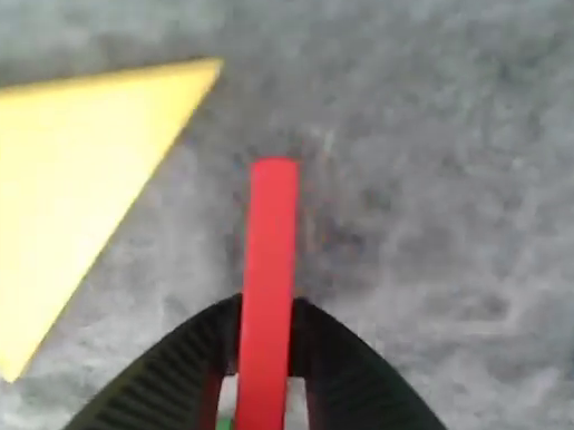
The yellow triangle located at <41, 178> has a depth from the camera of 112 mm.
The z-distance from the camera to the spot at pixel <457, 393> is 152 mm.
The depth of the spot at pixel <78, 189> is 113 mm.
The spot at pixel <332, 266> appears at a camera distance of 128 mm.
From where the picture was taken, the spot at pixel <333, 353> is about 105 mm away.
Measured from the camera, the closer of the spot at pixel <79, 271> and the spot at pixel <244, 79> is the spot at pixel <244, 79>.
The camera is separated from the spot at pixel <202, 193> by 119 mm.
